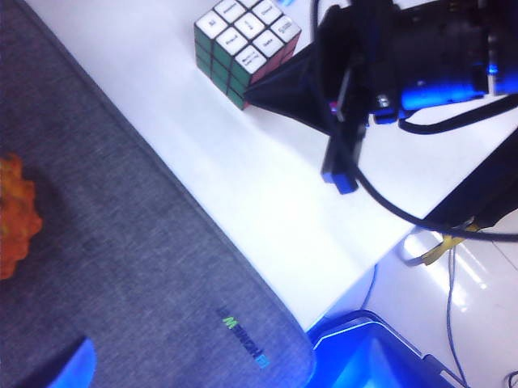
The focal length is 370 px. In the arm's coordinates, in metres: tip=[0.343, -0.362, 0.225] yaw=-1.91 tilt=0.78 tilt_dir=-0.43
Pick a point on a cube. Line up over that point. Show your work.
Cube: at (245, 38)
Where the gripper would land: (228, 312)
Error right in the picture ≈ 0.002 m
Error up in the picture ≈ 0.192 m
Picture right, in the arm's axes = (cos(yaw), sin(yaw)) = (cos(-1.91), sin(-1.91)) = (-0.333, -0.943)
Picture up, in the arm's axes = (-sin(yaw), cos(yaw)) = (0.943, -0.333)
Move = error right × picture right + error up × picture up = 0.002 × (-0.333, -0.943) + 0.192 × (0.943, -0.333) = (0.180, -0.066) m
New position = tip + move = (0.343, -0.362) + (0.180, -0.066) = (0.523, -0.428) m
Length of the move = √(0.180² + (-0.066)²) = 0.192 m
Lined up before moving (within 0.02 m)? 0.192 ≥ 0.02, so no
